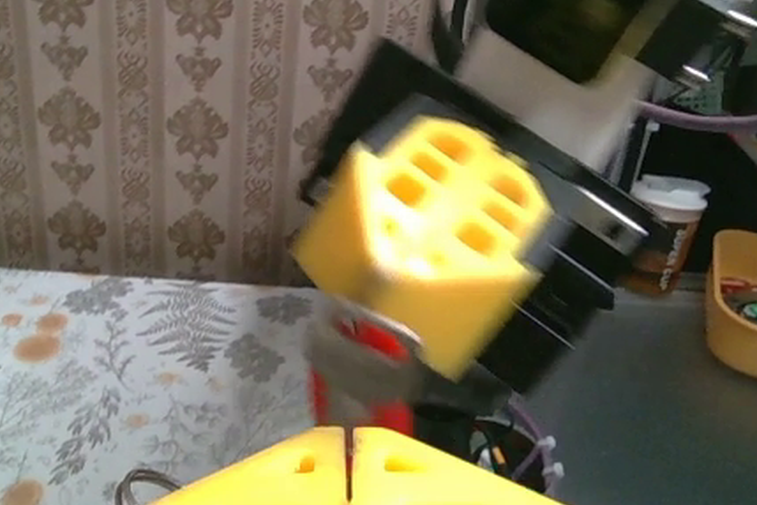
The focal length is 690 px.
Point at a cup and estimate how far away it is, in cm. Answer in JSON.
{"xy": [678, 203], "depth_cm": 79.0}
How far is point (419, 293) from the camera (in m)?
0.14
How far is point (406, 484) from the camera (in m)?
0.07
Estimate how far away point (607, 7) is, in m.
0.18
